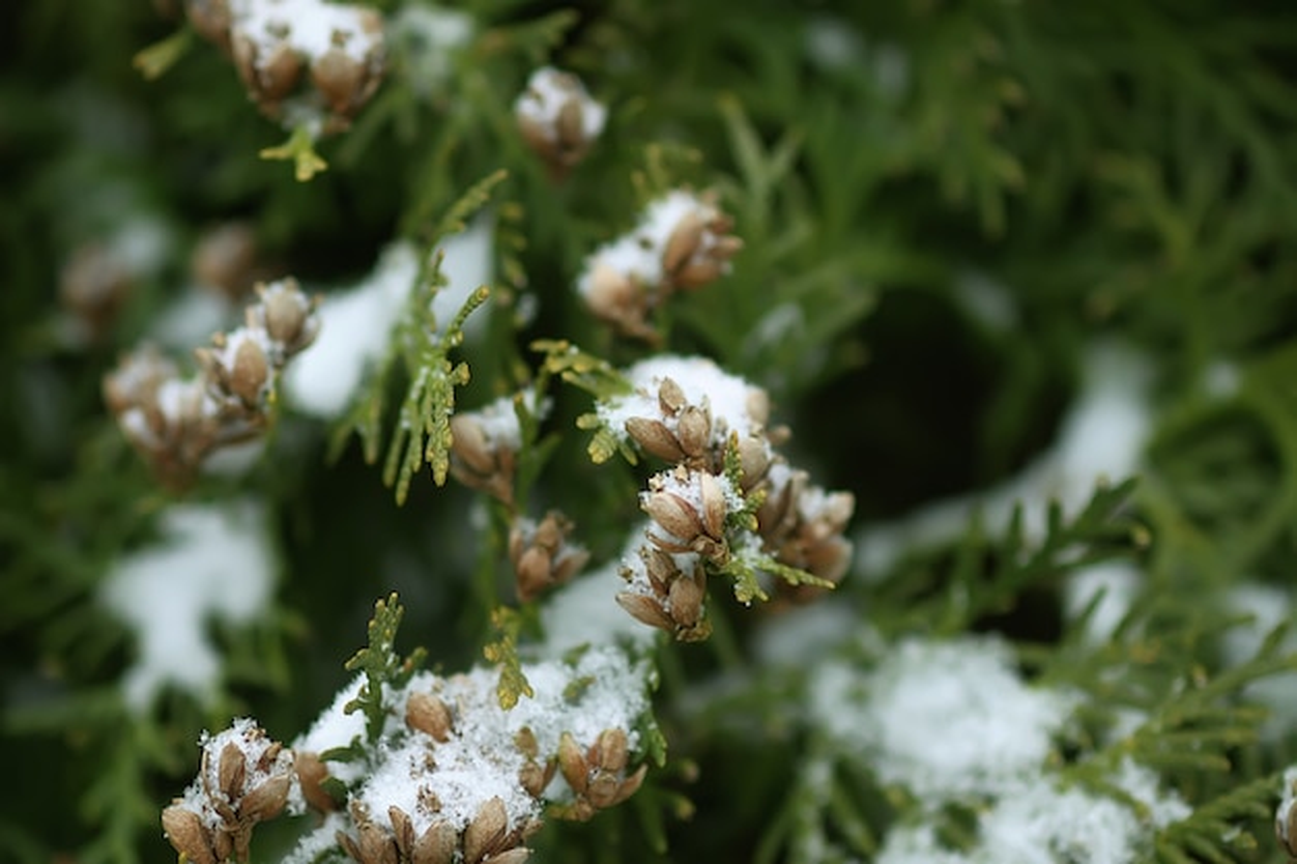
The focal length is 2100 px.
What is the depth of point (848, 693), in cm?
30.2
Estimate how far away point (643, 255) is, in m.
0.28
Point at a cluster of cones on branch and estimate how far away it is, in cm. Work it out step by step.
Pixel: (676, 500)
Edges: (452, 471), (846, 521)
Size in pixels = √((846 − 452)² + (521 − 471)²) = 397 px
Physical size ≈ 4.6 cm
Distance = focal length × physical size / size in pixels = 2100 × 4.6 / 397 = 24.3 cm
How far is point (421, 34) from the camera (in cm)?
30.7
